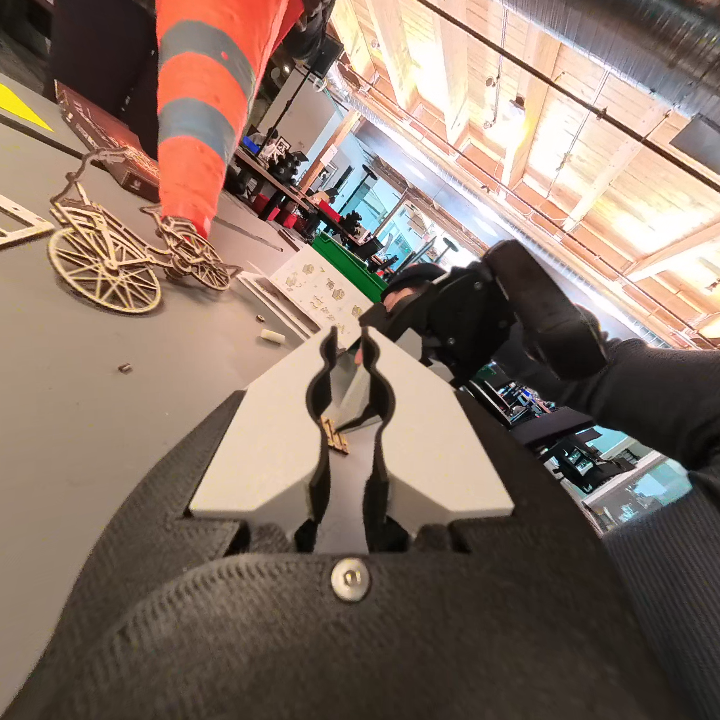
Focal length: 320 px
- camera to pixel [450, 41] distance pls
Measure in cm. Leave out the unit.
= 382.1
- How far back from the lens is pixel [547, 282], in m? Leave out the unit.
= 0.179
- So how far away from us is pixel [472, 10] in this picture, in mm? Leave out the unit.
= 3419
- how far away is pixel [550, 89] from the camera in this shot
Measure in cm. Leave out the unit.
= 367.1
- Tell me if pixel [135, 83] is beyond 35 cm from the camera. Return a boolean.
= true
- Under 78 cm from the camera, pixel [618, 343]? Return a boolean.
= true
